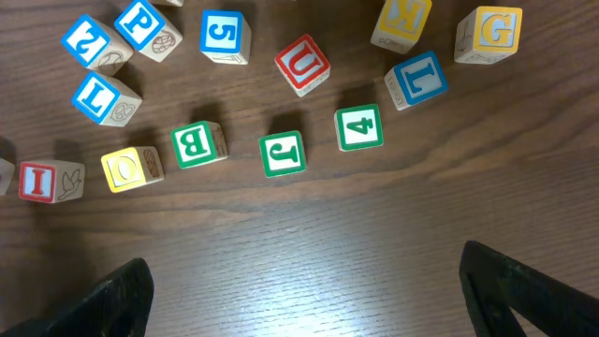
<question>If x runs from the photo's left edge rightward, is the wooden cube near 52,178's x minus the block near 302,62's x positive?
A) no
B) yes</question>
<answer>A</answer>
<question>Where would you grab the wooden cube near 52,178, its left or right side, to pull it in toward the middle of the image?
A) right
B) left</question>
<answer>A</answer>
